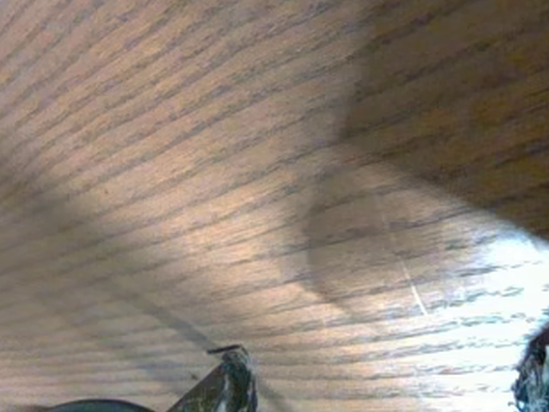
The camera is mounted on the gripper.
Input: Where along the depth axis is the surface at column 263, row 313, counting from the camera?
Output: Around 12.2 cm.
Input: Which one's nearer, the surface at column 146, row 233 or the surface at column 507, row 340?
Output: The surface at column 507, row 340.
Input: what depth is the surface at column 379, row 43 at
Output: Around 7.8 cm.
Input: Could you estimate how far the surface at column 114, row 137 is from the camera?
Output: Around 12.1 cm.
